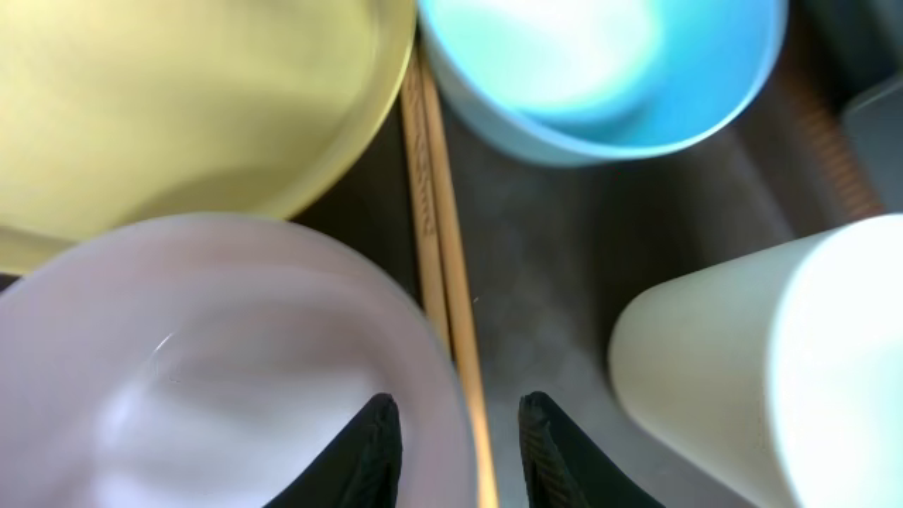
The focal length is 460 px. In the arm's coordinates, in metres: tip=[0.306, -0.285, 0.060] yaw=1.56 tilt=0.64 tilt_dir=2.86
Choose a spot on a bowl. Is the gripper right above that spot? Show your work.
Bowl: pixel (587, 82)
Going straight down, the gripper lands at: (434, 401)
Offset right in the picture ≈ 0.063 m
Offset up in the picture ≈ 0.113 m
Picture right, in the arm's axes = (cos(yaw), sin(yaw)) = (cos(1.56), sin(1.56)) = (0.011, 1.000)
Picture up, in the arm's axes = (-sin(yaw), cos(yaw)) = (-1.000, 0.011)
Move = offset right × picture right + offset up × picture up = 0.063 × (0.011, 1.000) + 0.113 × (-1.000, 0.011) = (-0.112, 0.064) m
New position = tip + move = (0.306, -0.285) + (-0.112, 0.064) = (0.194, -0.221) m
Distance to move = √((-0.112)² + 0.064²) = 0.129 m
Lined up (within 0.02 m)? 0.129 ≥ 0.02, so no
